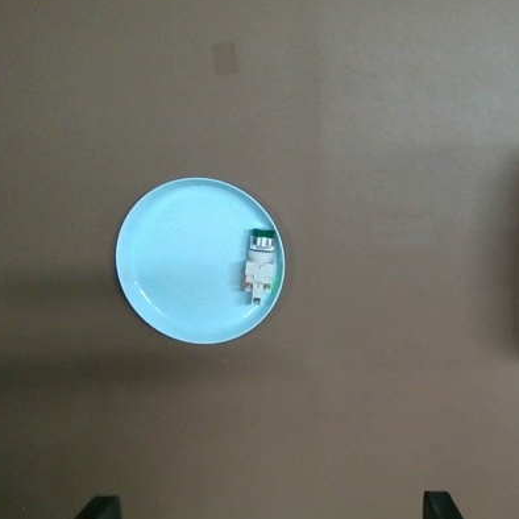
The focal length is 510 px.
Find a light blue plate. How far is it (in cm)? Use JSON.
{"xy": [185, 237], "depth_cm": 56.9}
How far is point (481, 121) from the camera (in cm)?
54.7
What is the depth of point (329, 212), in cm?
56.8
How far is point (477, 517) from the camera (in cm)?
67.9
